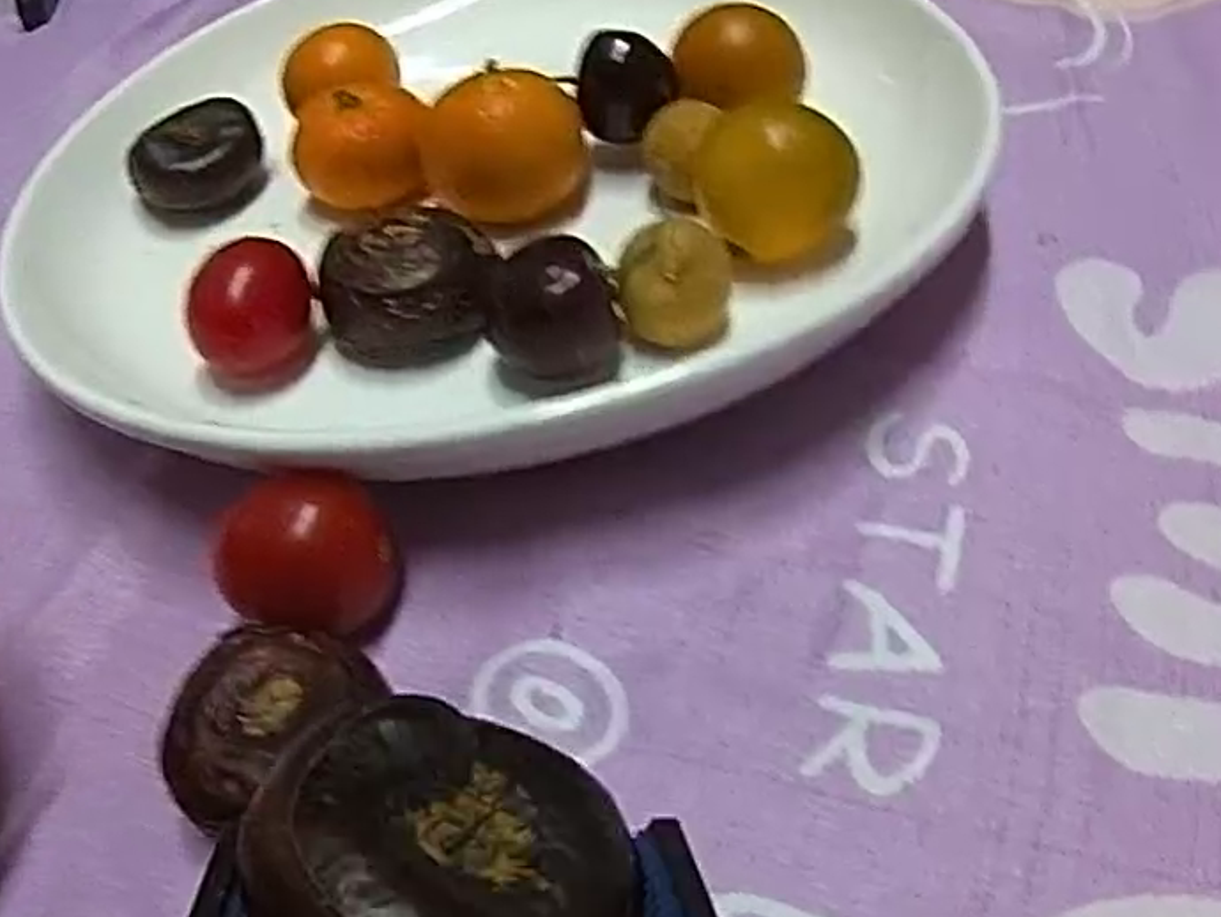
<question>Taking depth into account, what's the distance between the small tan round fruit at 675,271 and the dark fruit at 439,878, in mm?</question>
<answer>approx. 143 mm</answer>
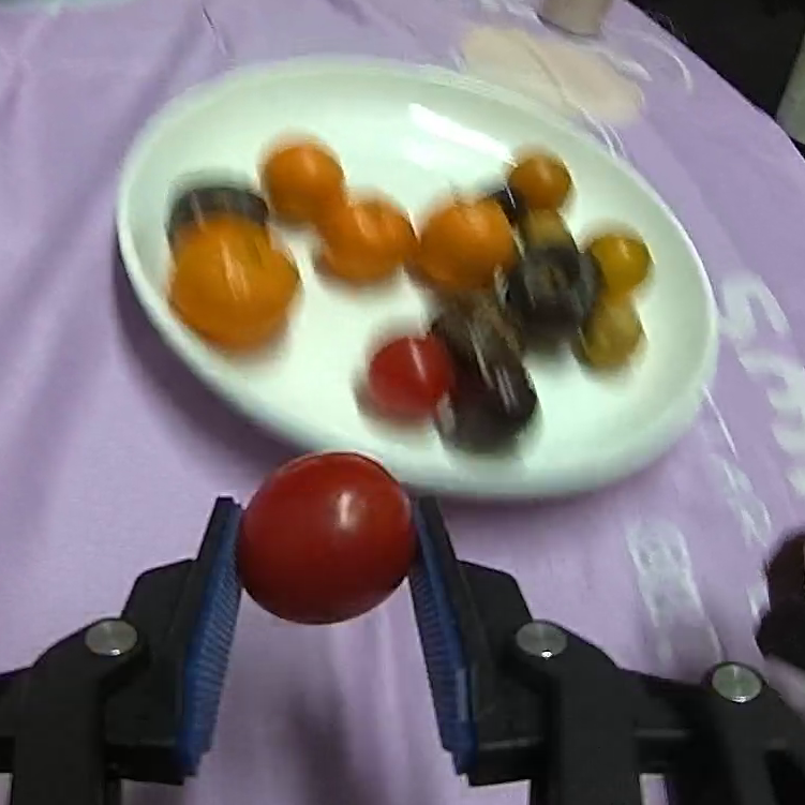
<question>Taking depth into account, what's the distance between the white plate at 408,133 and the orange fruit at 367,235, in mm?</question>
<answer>approx. 123 mm</answer>
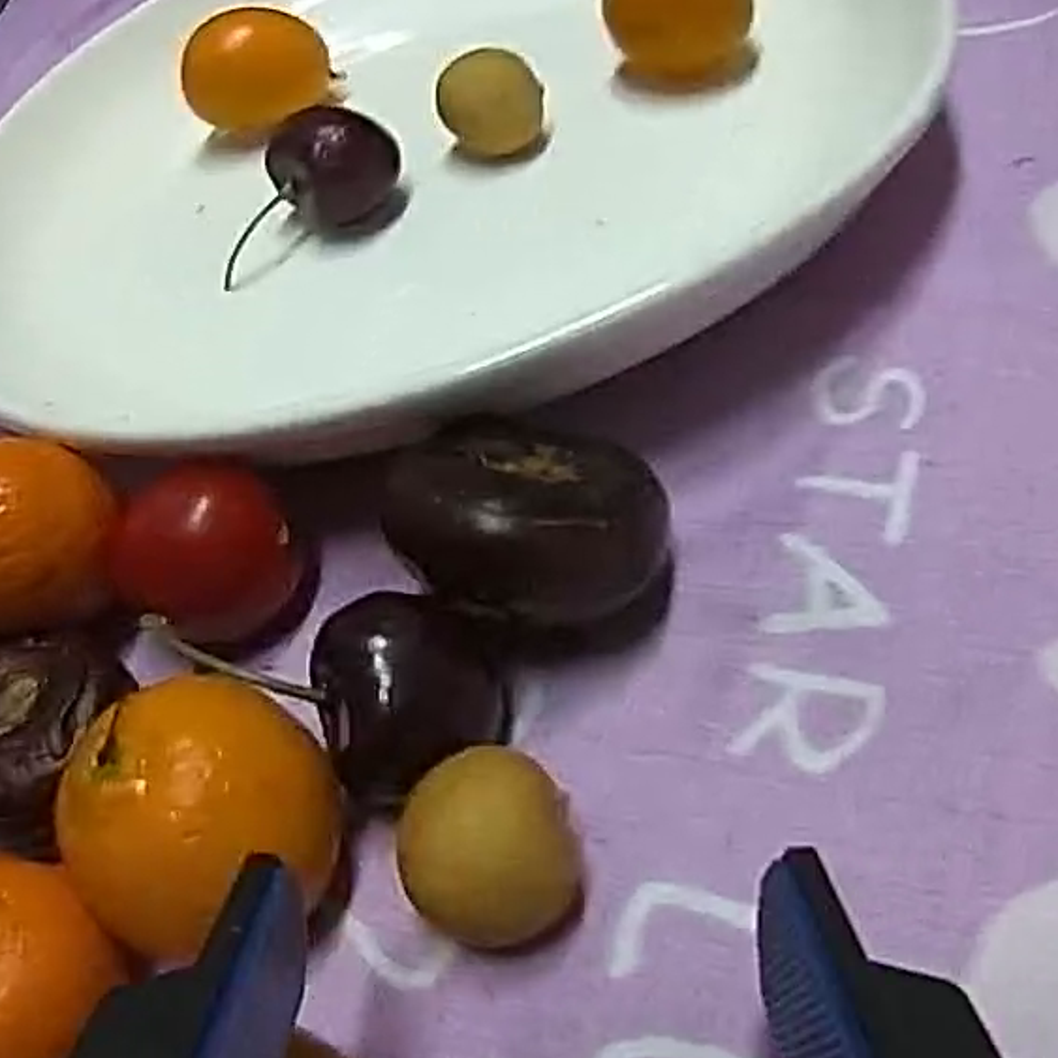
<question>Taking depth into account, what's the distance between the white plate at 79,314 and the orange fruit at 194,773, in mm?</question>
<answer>approx. 166 mm</answer>
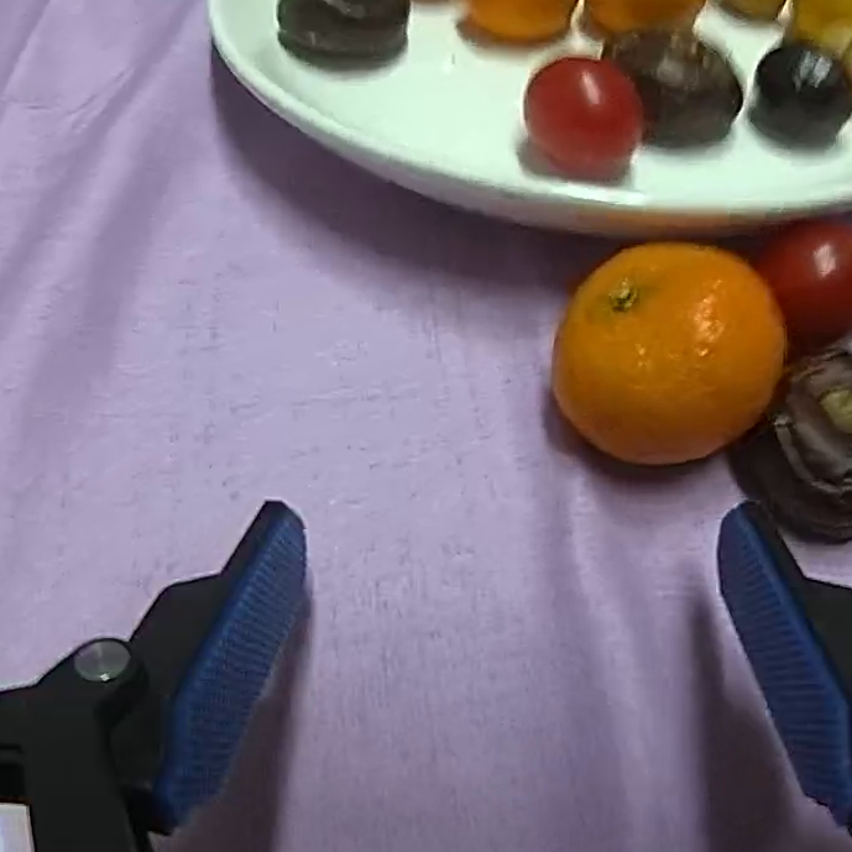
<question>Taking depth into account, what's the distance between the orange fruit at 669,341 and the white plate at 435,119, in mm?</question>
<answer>approx. 109 mm</answer>
